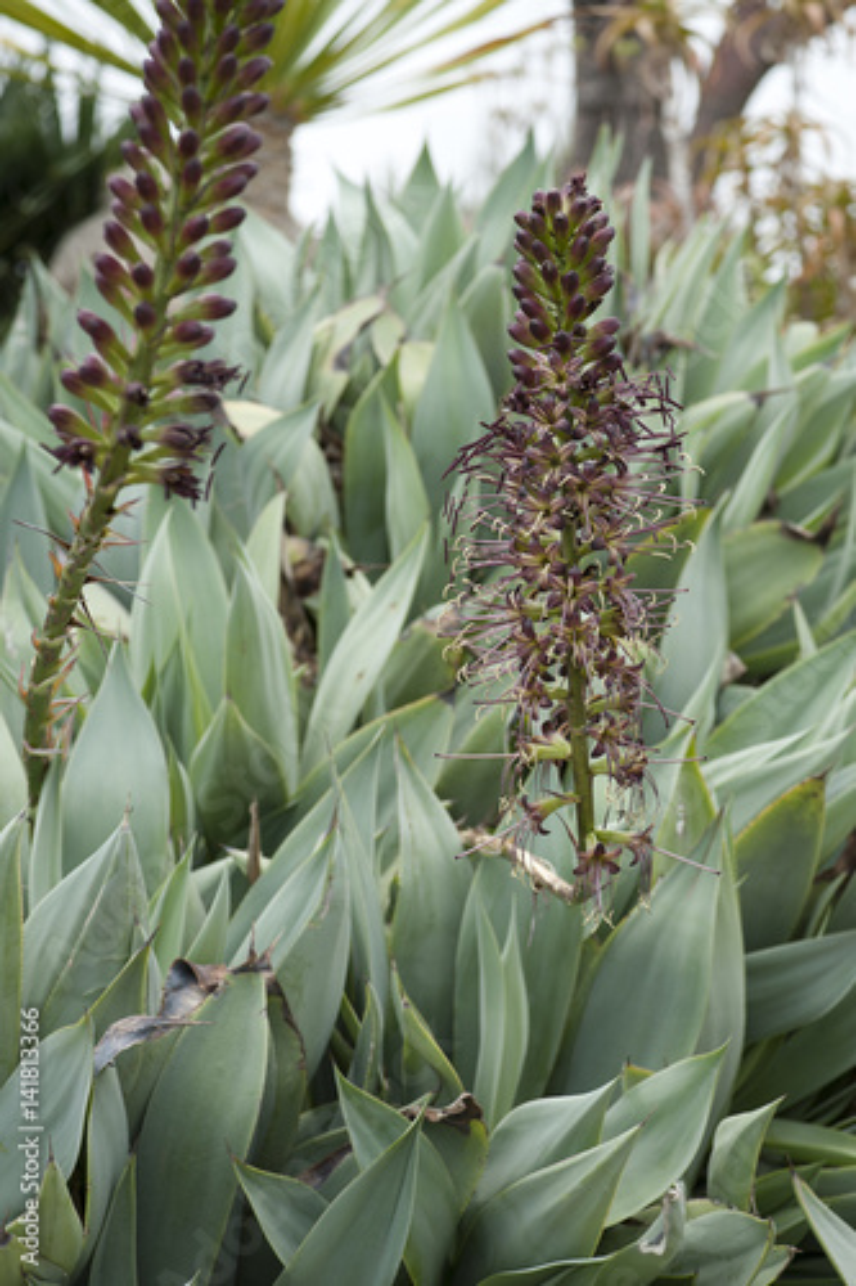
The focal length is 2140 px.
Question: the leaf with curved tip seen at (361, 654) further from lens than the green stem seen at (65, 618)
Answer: Yes.

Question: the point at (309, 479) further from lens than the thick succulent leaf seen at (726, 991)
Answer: Yes.

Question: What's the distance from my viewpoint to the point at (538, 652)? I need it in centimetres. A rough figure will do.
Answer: Roughly 150 centimetres.

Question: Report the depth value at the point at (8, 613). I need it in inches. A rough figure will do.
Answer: Roughly 76 inches.

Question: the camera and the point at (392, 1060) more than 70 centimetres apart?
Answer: Yes.

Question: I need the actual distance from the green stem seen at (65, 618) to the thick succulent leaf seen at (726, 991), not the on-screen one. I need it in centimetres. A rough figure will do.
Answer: Roughly 58 centimetres.

